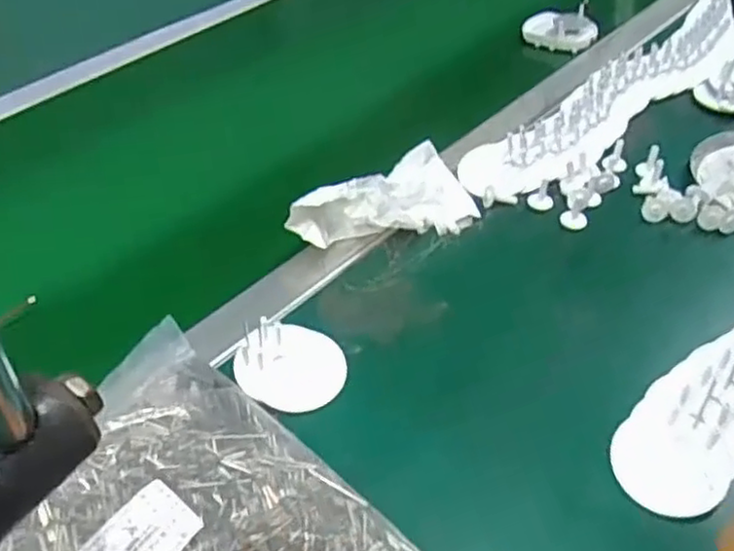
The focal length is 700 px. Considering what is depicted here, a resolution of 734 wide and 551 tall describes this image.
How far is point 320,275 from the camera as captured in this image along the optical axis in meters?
0.53

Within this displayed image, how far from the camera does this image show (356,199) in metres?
0.52

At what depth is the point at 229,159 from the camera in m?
0.77

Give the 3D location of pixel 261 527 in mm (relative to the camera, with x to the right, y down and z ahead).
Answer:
(-55, 131, 365)

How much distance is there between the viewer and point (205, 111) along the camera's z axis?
75.7 cm

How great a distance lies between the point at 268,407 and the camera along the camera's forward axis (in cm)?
44.4

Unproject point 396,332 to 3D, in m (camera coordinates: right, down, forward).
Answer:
(0.021, 0.040, 0.494)

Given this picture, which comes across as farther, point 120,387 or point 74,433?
point 120,387

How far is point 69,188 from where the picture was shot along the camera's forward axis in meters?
0.71

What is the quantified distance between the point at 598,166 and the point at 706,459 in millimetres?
280

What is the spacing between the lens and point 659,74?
69.2 centimetres

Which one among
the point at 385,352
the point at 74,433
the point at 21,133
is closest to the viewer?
the point at 74,433

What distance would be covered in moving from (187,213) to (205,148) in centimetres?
7.4

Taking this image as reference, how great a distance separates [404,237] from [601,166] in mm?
185

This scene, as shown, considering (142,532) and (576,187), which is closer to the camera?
(142,532)

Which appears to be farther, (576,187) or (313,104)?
(313,104)

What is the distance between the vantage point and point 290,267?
1.784 ft

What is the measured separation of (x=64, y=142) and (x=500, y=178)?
0.44 m

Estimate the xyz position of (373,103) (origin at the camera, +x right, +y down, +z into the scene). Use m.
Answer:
(0.007, -0.187, 0.761)

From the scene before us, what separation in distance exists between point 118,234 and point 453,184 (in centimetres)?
36.5

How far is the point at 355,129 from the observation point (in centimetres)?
76.5

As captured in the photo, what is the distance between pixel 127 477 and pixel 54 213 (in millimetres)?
395

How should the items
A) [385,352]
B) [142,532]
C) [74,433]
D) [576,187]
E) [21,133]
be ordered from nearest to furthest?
1. [74,433]
2. [142,532]
3. [385,352]
4. [576,187]
5. [21,133]
